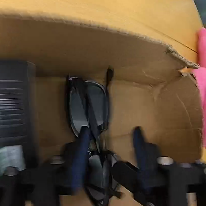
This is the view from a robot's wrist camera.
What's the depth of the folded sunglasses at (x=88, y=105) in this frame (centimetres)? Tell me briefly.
The camera is 15.1cm from the folded sunglasses at (x=88, y=105).
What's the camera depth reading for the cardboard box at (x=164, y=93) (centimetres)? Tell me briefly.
That's 20.8cm.
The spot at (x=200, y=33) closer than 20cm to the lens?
Nope
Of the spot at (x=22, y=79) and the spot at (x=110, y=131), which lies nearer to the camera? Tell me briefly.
The spot at (x=22, y=79), by the look of it.
